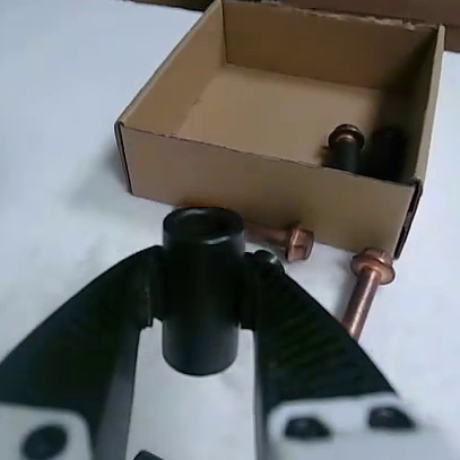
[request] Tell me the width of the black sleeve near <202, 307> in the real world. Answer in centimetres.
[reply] 2.1 centimetres
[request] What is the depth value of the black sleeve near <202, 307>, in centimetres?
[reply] 12.8 centimetres
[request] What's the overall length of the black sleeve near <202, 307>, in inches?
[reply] 1.8 inches
